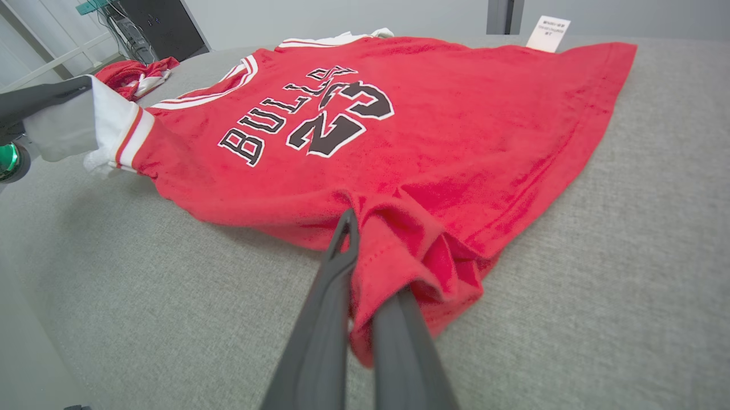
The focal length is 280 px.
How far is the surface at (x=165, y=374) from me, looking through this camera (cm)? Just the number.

15.3

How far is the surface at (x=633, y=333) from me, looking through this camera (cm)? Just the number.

10.7

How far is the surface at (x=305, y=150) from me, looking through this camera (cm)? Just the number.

22.1

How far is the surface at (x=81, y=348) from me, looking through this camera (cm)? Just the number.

17.9

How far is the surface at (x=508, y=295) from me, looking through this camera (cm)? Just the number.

12.7

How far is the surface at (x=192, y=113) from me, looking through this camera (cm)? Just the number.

30.9

